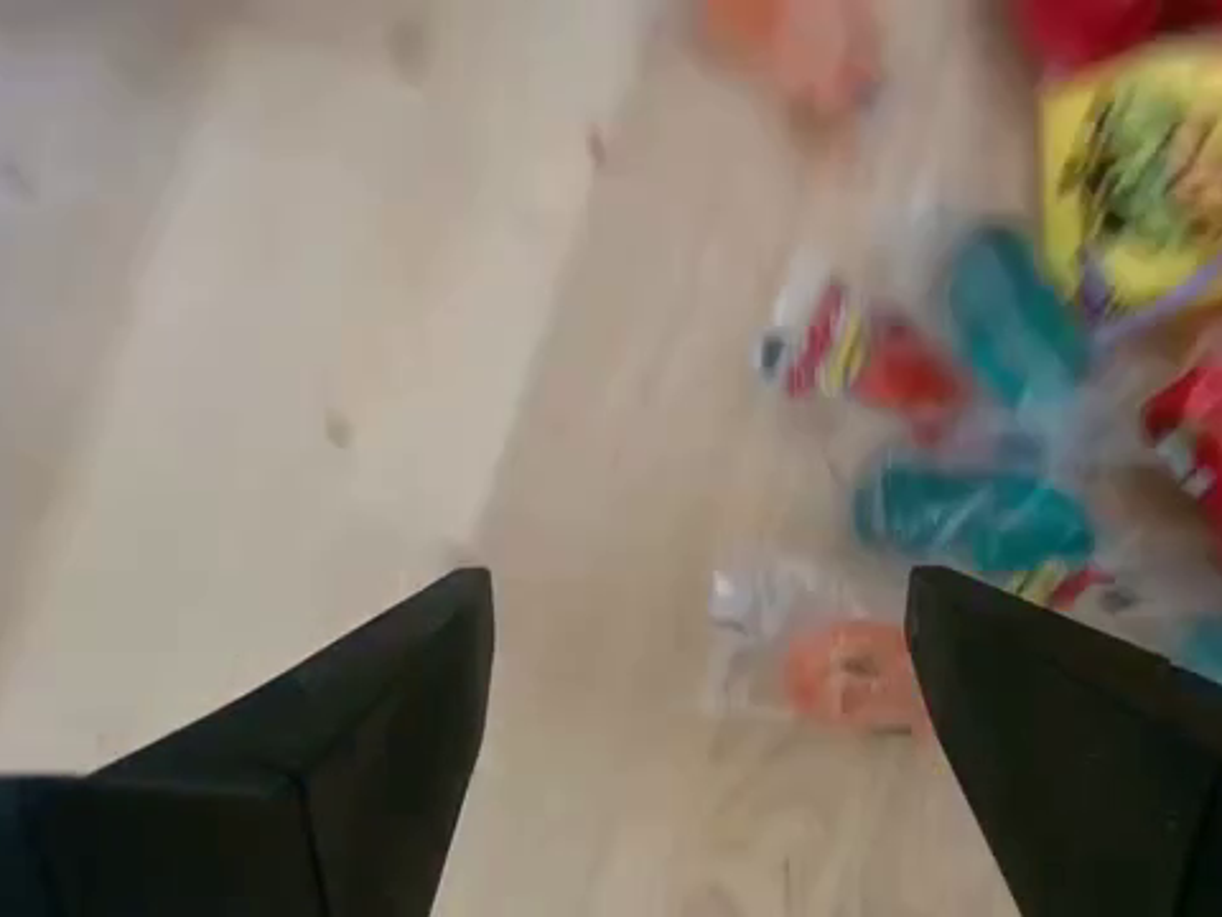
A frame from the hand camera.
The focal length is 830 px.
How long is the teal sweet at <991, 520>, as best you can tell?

0.046 meters

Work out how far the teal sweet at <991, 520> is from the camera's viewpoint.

0.162 meters

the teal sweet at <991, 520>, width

0.018 meters

